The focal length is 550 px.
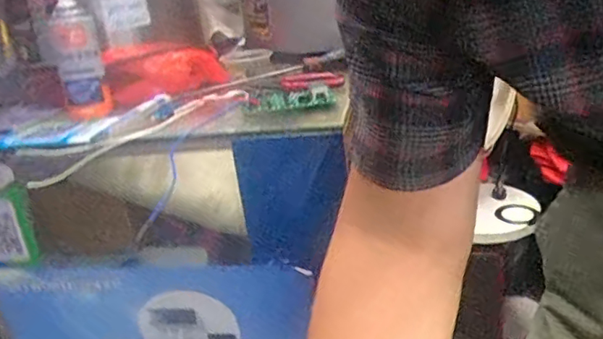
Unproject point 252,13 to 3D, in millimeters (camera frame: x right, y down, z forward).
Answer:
(-81, -264, 933)

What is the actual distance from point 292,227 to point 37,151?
12.01 inches

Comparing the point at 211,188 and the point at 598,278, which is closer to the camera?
the point at 598,278

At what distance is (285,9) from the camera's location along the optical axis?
96.5cm

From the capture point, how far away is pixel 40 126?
0.751 metres

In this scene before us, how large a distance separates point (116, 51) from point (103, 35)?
2.7 cm

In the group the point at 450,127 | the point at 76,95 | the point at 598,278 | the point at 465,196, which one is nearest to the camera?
the point at 450,127

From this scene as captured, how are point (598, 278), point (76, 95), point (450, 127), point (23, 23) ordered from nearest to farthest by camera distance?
point (450, 127) < point (598, 278) < point (76, 95) < point (23, 23)

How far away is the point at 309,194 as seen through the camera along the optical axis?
2.110 ft

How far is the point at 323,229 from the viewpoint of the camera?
0.656 metres

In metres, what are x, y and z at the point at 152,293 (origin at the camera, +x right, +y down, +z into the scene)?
(-0.189, 0.157, 0.717)

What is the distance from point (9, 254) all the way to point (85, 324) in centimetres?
13.9

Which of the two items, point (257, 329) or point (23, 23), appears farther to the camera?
point (23, 23)

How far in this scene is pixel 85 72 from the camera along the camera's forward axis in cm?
71.4

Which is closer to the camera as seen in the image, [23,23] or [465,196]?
[465,196]

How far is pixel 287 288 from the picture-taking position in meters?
0.679

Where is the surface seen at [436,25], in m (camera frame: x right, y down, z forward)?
(0.075, -0.079, 0.299)

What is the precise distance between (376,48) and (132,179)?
0.512 m

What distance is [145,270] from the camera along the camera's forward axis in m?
0.731

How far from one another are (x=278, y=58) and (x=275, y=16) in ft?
0.390

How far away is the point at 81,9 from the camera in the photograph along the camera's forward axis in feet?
2.295

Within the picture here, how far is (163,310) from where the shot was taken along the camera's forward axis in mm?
727

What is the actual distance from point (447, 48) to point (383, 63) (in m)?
0.037
